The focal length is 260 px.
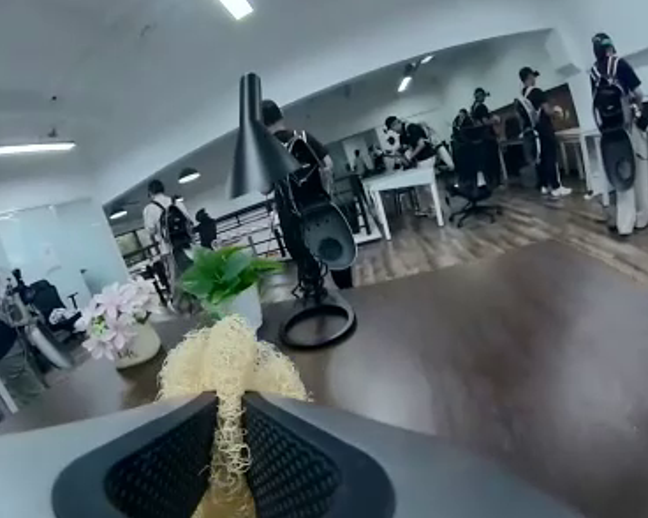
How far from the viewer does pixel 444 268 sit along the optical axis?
1.905 ft

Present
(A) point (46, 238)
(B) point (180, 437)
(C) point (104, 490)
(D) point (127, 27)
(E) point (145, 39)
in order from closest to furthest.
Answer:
(C) point (104, 490)
(B) point (180, 437)
(D) point (127, 27)
(E) point (145, 39)
(A) point (46, 238)

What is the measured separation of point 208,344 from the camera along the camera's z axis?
0.112 meters

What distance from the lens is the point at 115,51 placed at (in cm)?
213.6

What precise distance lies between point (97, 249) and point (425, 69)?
636.4 cm

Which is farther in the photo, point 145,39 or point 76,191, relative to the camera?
point 76,191

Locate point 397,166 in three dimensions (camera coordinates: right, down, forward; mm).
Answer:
(1121, -1351, 4007)

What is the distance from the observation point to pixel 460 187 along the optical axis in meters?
3.139

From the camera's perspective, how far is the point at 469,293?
0.460 meters

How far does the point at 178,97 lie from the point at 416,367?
431.8cm

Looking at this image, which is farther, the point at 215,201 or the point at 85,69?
the point at 215,201

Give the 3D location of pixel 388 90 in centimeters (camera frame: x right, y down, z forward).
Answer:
(113.3, -259.9, 397.3)

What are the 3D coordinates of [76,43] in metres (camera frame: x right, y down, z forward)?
(-2.504, -2.548, 1.637)

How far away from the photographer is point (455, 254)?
99.38 inches

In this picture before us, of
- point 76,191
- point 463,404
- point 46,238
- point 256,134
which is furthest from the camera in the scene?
point 76,191

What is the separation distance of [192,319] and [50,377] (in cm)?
142.4

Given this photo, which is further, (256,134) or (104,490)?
(256,134)

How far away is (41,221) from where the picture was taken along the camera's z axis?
2.695 metres

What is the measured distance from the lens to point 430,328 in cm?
39.9

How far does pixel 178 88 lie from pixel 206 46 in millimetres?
733

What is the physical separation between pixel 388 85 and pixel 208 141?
2.919m

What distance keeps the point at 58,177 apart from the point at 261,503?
5.678 meters

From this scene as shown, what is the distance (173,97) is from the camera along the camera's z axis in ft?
10.261
